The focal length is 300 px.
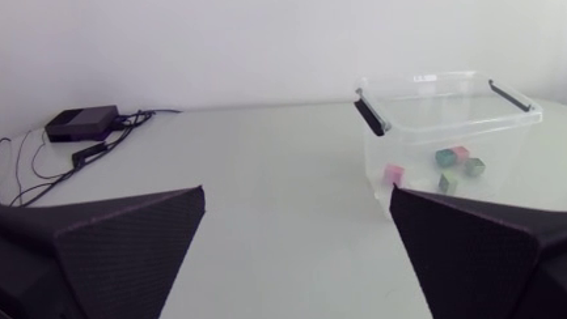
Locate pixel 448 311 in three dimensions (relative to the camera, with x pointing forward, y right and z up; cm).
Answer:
(6.7, 4.5, -4.5)

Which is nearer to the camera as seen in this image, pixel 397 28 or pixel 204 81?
pixel 397 28

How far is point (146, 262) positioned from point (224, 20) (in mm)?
719

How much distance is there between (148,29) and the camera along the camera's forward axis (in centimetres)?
68.4

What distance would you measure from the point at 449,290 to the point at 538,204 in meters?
0.530

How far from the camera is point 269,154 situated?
0.616 meters

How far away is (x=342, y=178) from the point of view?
0.533 metres

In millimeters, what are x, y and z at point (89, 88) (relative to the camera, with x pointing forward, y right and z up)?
(782, -622, 203)

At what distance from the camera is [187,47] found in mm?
716

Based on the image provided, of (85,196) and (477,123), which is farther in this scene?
(85,196)

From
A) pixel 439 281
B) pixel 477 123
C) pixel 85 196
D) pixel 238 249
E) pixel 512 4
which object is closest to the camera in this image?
pixel 439 281

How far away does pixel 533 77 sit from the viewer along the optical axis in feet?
2.388

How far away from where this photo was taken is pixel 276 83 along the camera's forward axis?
2.536ft

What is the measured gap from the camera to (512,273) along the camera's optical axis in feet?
0.144

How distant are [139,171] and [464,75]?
687 millimetres

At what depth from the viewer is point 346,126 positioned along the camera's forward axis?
689mm

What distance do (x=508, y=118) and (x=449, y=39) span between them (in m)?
0.481
